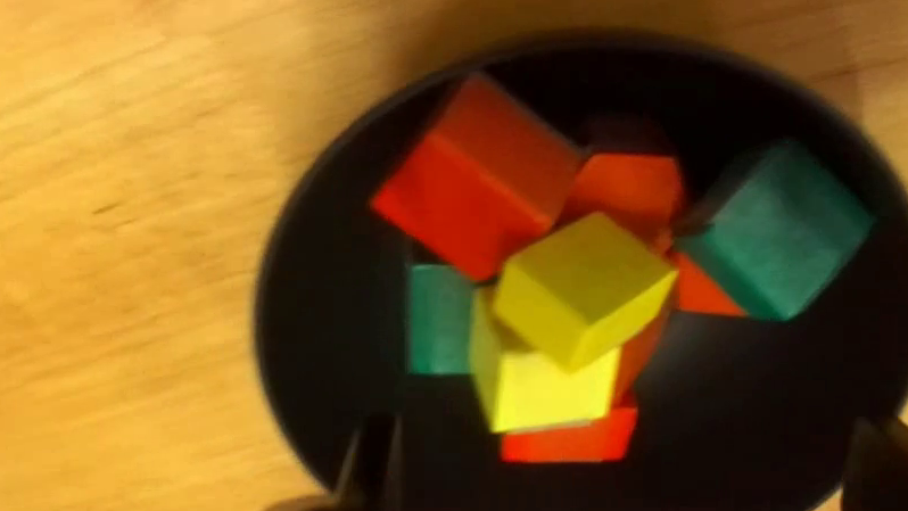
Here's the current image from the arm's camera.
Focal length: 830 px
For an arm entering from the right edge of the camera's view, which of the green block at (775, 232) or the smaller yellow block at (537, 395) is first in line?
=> The green block
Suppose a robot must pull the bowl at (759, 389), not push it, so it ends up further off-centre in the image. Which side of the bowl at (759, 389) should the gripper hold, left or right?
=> Right
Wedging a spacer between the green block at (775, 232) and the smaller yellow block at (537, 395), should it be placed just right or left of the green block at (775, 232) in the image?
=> Left
